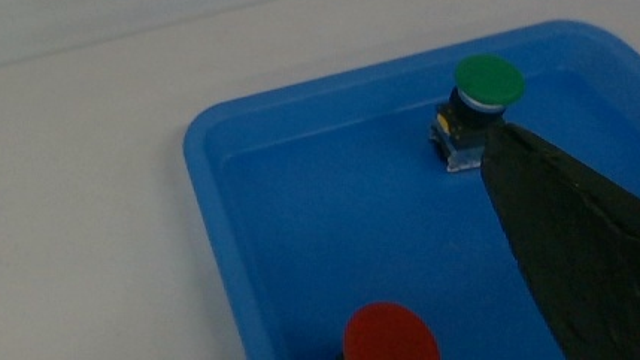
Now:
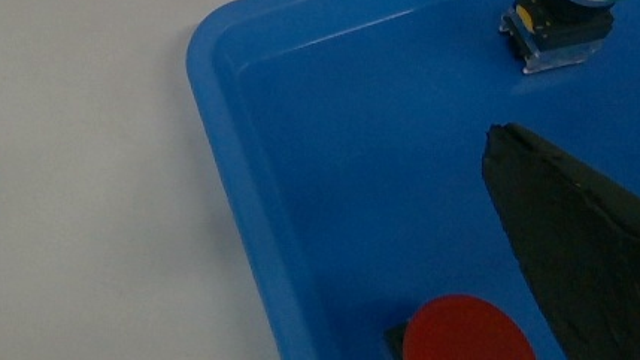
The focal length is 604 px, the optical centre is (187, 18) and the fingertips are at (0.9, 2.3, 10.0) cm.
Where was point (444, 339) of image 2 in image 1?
[373, 334]
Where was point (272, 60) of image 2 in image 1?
[251, 152]
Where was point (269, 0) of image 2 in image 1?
[251, 103]
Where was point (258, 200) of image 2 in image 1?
[239, 252]
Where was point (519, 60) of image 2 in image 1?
[444, 161]
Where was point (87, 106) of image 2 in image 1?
[97, 183]
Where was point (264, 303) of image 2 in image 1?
[239, 331]
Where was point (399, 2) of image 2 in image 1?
[352, 112]
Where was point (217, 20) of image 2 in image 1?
[208, 116]
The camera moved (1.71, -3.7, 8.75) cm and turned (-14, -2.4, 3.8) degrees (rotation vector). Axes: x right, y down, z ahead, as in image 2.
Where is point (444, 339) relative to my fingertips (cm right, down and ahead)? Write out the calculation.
Same point in image 1: (373, 334)
Lens distortion: small
Without the rotation = (373, 334) rotated by (14, 2.4, -3.8) degrees = (398, 155)
Parallax in y = 155 - 339 = -184 px
Pixels from centre = 155 - 18 = 137 px
Depth = (focal length * move down - pixels from centre * move ahead) / parallax = (604 * (-3.7) - 137 * 8.75) / (-184) = (-2234.8 - 1198.75) / (-184) = -3433.55 / (-184) = 18.7 cm
Right of the camera = (x - centre x) * depth / focal length = (444 - 187) * 18.7 / 604 = 8.0 cm
Down from the camera = (y - centre y) * depth / focal length = (339 - 18) * 18.7 / 604 = 9.9 cm
From the fingertips = (right, down, depth) - fingertips = (8.0, 9.9, 18.7) - (0.9, 2.3, 10.0) = (7.1, 7.6, 8.7) cm
If I closed now, would that point be between the fingertips? no
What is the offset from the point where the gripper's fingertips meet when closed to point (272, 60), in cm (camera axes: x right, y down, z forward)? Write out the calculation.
Same point in image 1: (251, 152)
Lens distortion: small
Without the rotation = (251, 152) rotated by (14, 2.4, -3.8) degrees = (279, -3)
Parallax in y = -3 - 60 = -63 px
Pixels from centre = -3 - 18 = -21 px
Depth = (focal length * move down - pixels from centre * move ahead) / parallax = (604 * (-3.7) - (-21) * 8.75) / (-63) = (-2234.8 - (-183.75)) / (-63) = -2051.05 / (-63) = 32.6 cm
Right of the camera = (x - centre x) * depth / focal length = (272 - 187) * 32.6 / 604 = 4.6 cm
Down from the camera = (y - centre y) * depth / focal length = (60 - 18) * 32.6 / 604 = 2.3 cm
From the fingertips = (right, down, depth) - fingertips = (4.6, 2.3, 32.6) - (0.9, 2.3, 10.0) = (3.7, 0.0, 22.6) cm
If I closed now, would that point be between the fingertips? no
